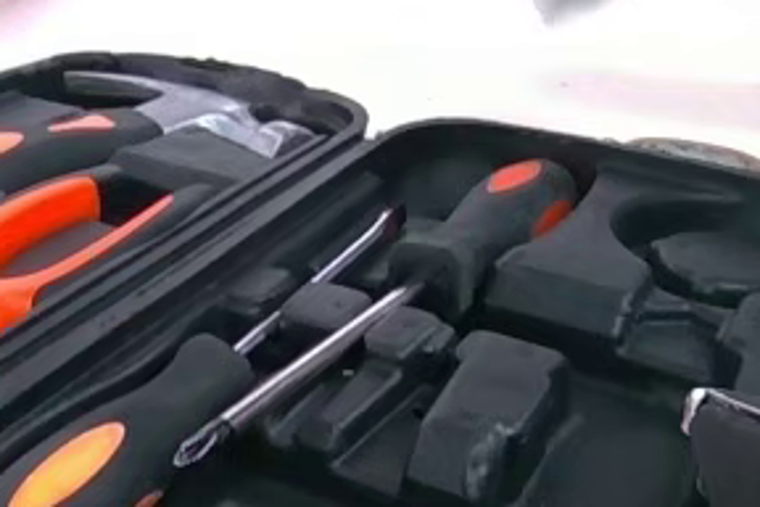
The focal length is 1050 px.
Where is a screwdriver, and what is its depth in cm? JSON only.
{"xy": [67, 503], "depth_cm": 18.6}
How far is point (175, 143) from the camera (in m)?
0.324
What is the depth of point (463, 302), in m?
0.256
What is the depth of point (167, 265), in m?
0.252
